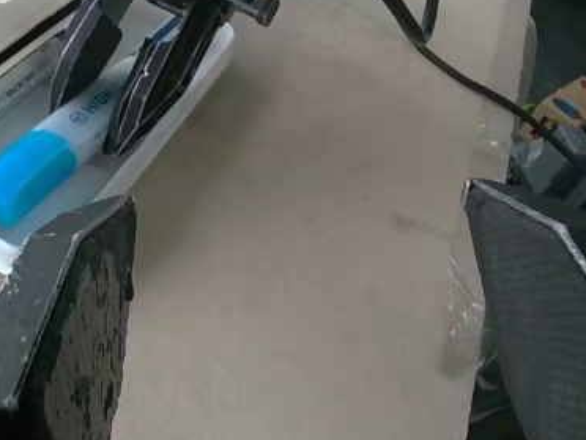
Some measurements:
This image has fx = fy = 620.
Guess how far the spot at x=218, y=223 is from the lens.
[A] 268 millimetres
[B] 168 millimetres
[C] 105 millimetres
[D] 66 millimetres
A
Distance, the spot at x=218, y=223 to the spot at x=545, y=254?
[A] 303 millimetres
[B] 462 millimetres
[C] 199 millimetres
C
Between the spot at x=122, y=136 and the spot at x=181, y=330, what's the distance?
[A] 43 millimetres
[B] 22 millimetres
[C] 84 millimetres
C
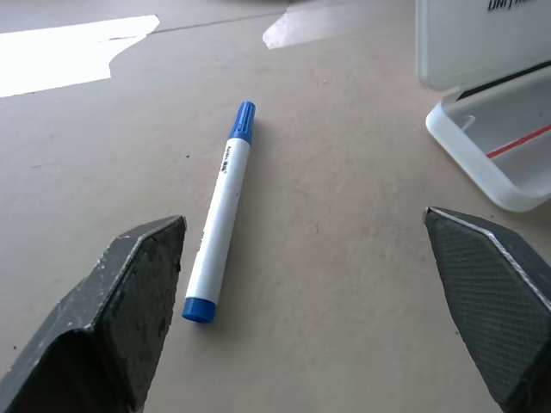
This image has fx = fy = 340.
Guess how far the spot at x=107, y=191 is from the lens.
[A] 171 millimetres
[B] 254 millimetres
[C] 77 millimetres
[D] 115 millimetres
A
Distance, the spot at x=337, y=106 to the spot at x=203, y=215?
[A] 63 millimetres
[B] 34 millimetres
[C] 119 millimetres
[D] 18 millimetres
C
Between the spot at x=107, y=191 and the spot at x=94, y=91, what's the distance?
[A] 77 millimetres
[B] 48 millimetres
A
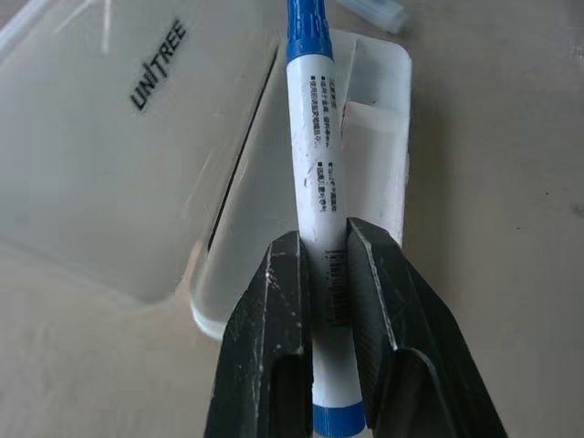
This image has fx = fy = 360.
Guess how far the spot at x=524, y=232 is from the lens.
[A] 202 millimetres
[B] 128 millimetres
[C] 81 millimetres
A
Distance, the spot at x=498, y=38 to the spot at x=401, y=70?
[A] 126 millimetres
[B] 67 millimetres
A
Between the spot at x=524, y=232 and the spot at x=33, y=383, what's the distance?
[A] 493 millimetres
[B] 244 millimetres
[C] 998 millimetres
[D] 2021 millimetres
B
